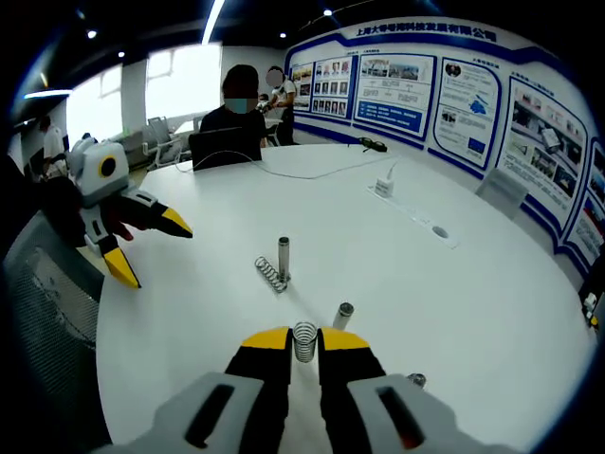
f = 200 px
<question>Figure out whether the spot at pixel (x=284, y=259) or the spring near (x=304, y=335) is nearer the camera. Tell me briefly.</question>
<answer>The nearer one is the spring near (x=304, y=335).</answer>
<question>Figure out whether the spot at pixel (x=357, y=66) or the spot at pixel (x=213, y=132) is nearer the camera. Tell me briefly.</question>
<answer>The nearer one is the spot at pixel (x=213, y=132).</answer>
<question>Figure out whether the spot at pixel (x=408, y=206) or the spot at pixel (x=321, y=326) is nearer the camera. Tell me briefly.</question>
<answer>The nearer one is the spot at pixel (x=321, y=326).</answer>
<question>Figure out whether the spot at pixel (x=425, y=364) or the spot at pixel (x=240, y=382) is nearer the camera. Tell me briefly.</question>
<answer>The nearer one is the spot at pixel (x=240, y=382).</answer>
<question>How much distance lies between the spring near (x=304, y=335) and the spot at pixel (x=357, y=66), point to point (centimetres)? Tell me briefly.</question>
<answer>Roughly 319.5 cm in a straight line.</answer>
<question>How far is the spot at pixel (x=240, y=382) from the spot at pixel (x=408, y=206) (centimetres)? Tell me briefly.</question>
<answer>Best guess: 47.3 cm.</answer>
